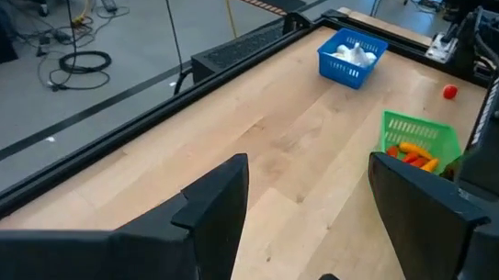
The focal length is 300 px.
If the robot picked up the green basket near (404, 128), it would carry it to the black frame rail near (23, 192) by moving it to the left in the frame.
The black frame rail near (23, 192) is the target; the vertical direction the green basket near (404, 128) needs to travel in the image is down.
